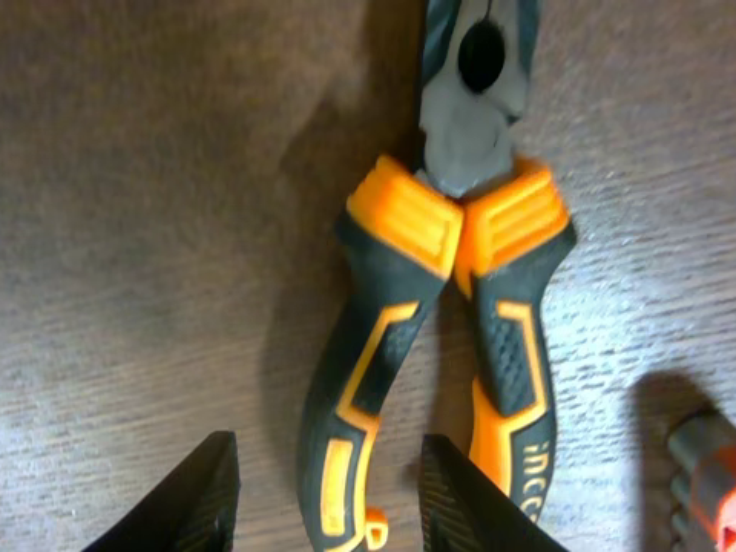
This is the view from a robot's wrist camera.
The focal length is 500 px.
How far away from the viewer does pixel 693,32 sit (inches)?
roughly 3.7 in
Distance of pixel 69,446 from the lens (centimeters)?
roughly 12.5 cm
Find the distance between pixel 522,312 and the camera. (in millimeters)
roughly 93 mm
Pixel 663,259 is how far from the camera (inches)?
roughly 4.4 in
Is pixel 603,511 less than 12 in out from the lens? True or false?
true
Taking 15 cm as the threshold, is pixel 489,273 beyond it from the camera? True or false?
false
